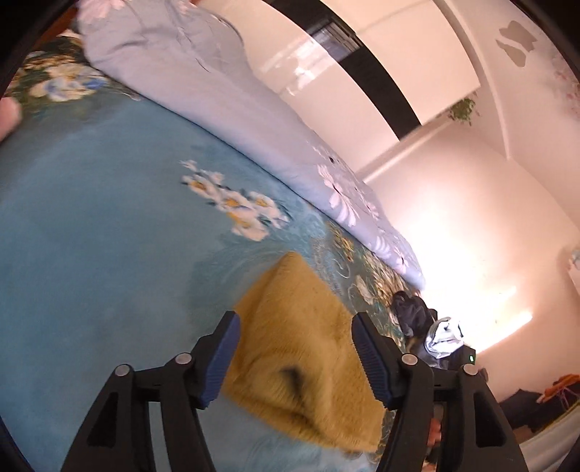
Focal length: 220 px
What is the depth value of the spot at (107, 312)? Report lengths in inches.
It's 5.7 inches away.
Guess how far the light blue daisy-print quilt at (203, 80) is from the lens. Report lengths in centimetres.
About 41.9 centimetres.
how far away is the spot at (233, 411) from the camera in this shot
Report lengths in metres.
About 0.180 metres.
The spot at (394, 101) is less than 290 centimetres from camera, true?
Yes.
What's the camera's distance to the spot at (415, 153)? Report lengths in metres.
Around 2.428 metres.
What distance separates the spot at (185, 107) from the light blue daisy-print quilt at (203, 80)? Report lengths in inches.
About 5.6 inches.
